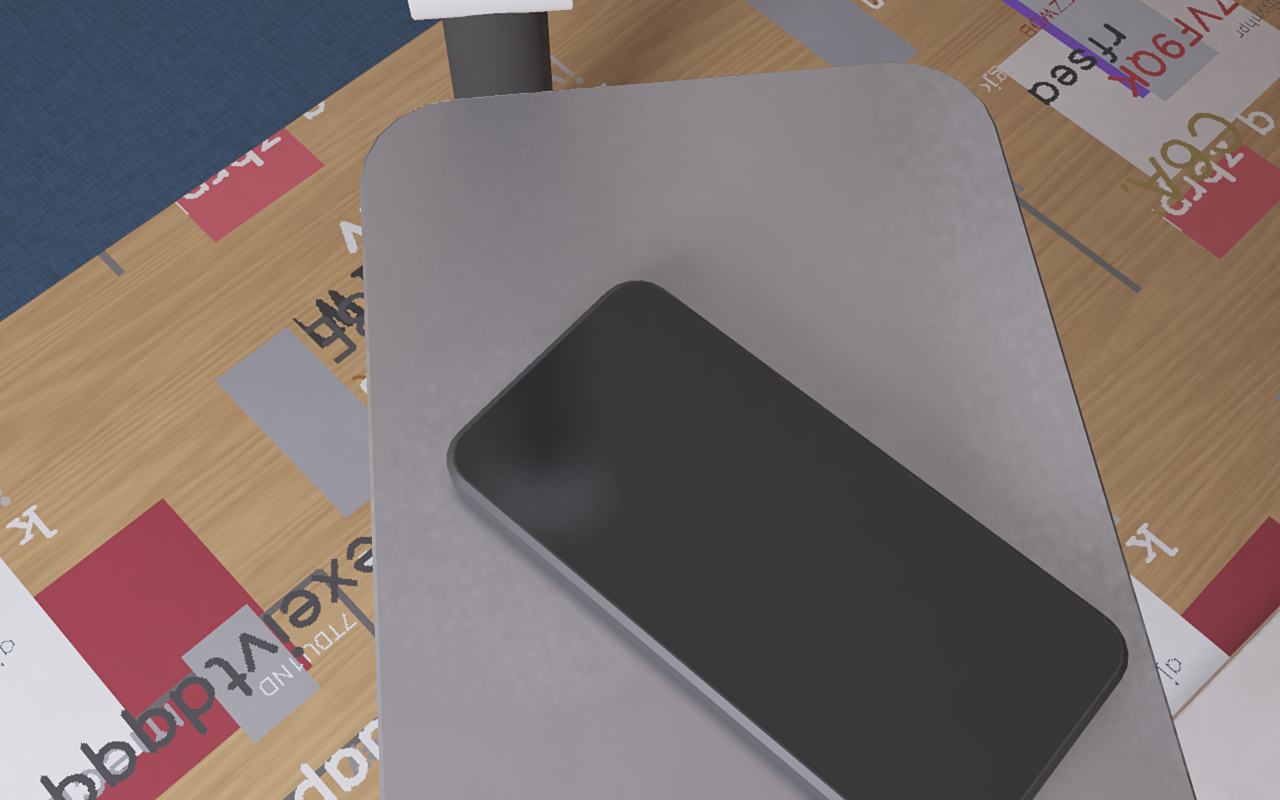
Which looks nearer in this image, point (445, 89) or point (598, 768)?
point (598, 768)

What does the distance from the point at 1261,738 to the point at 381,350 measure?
364mm

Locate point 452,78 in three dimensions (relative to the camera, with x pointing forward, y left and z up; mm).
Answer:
(561, 73, 125)

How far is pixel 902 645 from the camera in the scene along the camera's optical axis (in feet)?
0.993

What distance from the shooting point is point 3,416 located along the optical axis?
61.8cm

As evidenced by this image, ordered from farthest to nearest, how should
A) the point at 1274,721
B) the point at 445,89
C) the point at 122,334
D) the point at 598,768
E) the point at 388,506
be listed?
1. the point at 445,89
2. the point at 122,334
3. the point at 1274,721
4. the point at 388,506
5. the point at 598,768

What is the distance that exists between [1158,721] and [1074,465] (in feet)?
0.198

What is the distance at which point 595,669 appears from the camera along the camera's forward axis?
0.308 meters

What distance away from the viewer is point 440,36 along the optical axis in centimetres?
72.2

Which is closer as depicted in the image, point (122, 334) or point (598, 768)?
point (598, 768)

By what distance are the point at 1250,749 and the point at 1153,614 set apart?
73mm

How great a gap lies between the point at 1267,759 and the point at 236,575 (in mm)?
399

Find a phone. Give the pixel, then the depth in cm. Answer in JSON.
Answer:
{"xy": [785, 562], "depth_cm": 31.1}

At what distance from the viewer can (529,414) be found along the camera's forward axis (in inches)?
12.91

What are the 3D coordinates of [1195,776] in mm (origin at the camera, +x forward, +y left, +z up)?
(516, -199, -135)

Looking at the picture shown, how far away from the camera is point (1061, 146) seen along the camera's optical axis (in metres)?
0.693

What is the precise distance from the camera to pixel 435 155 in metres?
0.373

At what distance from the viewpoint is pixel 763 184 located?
36.9cm
